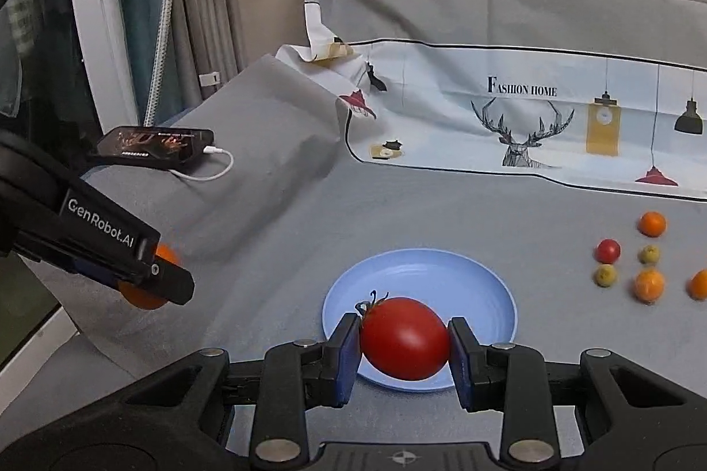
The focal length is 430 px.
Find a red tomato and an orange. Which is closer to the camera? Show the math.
Red tomato: at (404, 338), depth ≈ 12.3 cm
Orange: at (654, 224), depth ≈ 52.6 cm
Comparison: 12.3 < 52.6
Closer to the camera: red tomato
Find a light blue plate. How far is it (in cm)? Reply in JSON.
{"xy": [453, 284], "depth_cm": 47.6}
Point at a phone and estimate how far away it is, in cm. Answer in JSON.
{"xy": [178, 149], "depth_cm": 43.1}
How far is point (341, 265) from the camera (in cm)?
51.6
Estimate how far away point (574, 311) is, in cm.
44.3
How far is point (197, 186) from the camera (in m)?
0.428
